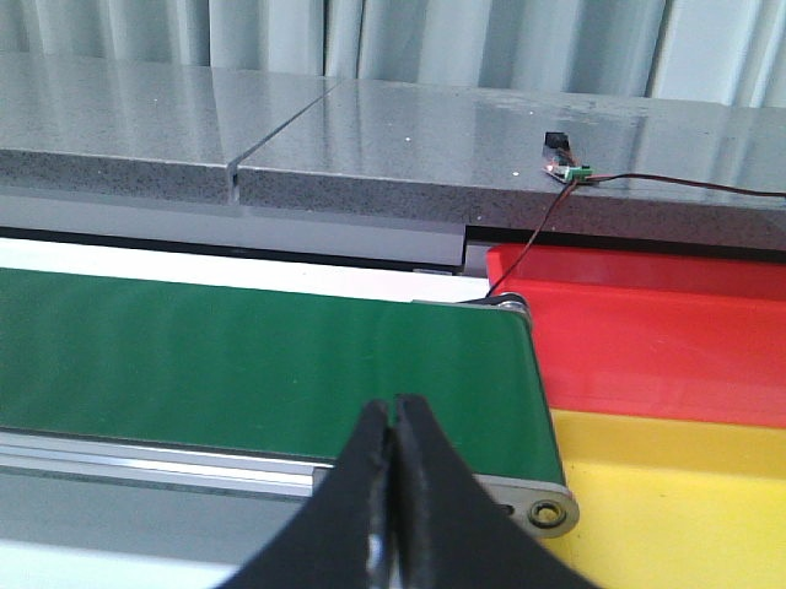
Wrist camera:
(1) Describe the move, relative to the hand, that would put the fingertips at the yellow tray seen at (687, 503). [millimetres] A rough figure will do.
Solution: 163 millimetres right, then 167 millimetres down, then 180 millimetres forward.
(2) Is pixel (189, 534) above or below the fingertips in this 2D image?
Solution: Below.
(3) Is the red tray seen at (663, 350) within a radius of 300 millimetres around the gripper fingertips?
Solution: No.
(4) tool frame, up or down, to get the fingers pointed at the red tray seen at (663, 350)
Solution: Down.
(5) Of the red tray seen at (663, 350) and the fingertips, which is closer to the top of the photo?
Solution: The red tray seen at (663, 350).
